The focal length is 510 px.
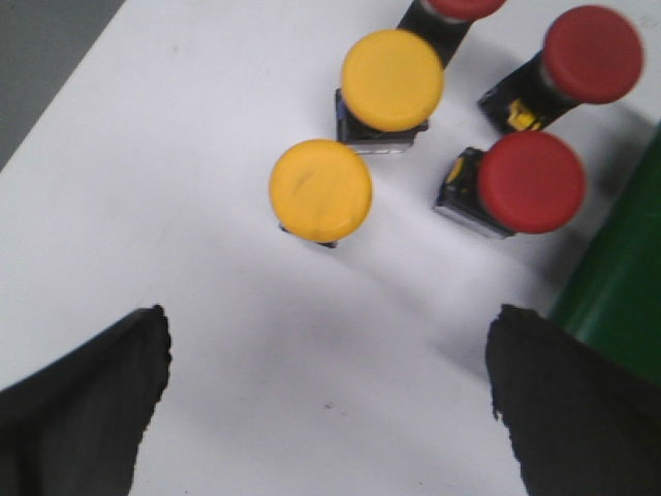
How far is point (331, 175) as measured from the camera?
182mm

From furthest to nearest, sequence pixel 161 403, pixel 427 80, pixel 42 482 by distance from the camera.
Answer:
1. pixel 161 403
2. pixel 427 80
3. pixel 42 482

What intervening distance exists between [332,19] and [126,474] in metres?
0.230

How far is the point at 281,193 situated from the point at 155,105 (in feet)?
0.372

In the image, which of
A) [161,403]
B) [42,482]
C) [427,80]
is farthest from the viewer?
[161,403]

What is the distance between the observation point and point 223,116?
0.840 ft

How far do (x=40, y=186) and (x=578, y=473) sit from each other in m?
0.256

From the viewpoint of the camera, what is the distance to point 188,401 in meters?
0.246

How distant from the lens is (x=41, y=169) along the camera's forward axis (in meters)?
0.251

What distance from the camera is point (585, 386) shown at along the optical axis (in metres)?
0.078

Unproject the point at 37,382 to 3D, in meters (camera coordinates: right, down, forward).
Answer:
(-0.043, 0.023, 0.076)

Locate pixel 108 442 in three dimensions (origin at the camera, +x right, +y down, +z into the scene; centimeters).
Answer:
(-3.7, 3.6, 8.4)

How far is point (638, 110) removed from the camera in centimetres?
26.3

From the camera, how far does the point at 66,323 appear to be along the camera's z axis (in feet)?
0.810

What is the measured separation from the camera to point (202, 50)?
25.8 centimetres

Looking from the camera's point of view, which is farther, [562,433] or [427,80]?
[427,80]

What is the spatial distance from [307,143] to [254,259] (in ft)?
0.287

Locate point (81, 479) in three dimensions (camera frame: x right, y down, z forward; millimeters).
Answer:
(-37, 38, 76)

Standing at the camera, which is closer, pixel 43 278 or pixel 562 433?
pixel 562 433

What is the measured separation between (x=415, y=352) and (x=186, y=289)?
117mm

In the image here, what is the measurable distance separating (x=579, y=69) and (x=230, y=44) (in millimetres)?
163

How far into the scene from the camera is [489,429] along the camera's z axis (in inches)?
9.88

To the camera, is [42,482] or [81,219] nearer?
[42,482]
